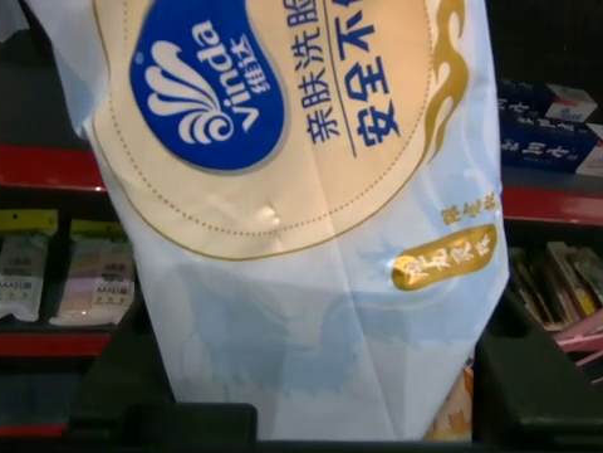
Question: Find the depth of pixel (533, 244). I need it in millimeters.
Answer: Around 1060 millimeters

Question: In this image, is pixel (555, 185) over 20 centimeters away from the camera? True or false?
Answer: True

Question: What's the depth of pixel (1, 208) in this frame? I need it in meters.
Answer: Around 0.756 meters

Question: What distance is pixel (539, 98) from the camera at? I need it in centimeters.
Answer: Around 57.1 centimeters

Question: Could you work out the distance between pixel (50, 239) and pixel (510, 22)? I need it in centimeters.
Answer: Around 88.3 centimeters

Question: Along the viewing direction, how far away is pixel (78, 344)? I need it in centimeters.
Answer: Around 67.1 centimeters

